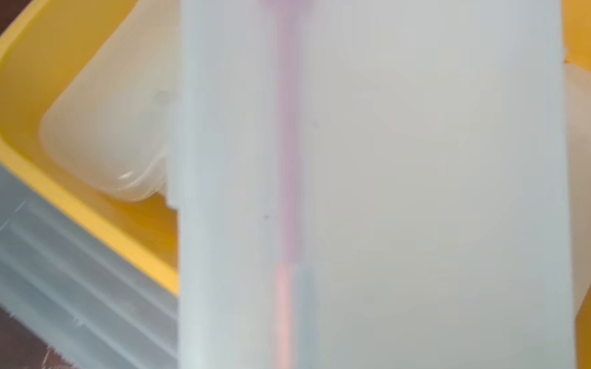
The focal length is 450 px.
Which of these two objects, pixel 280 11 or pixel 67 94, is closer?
pixel 280 11

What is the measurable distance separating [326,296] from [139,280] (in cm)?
21.8

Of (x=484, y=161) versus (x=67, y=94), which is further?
(x=67, y=94)

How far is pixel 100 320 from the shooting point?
0.266 m

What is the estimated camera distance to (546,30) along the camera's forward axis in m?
0.076

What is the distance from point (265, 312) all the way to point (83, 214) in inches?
6.87

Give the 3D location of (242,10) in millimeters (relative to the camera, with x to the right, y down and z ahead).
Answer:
(-8, -28, 84)

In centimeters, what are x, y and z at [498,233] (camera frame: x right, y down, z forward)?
(3.5, 0.8, 7.2)

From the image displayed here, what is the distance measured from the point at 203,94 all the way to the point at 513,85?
0.055m

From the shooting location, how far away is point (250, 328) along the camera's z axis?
7.8 cm

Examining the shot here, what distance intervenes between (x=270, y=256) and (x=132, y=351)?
0.207 meters

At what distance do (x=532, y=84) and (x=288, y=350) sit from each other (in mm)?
61

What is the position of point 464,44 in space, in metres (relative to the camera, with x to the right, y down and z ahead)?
(0.030, -0.023, 0.077)

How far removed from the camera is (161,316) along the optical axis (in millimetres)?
261

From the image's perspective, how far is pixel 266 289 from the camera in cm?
7.8

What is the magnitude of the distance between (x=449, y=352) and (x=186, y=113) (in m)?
0.059

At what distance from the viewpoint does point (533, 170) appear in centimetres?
7.3

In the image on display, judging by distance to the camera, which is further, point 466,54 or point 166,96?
point 166,96

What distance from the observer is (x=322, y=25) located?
3.19 inches

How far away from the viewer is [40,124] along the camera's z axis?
0.282m

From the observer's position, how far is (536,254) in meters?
0.071
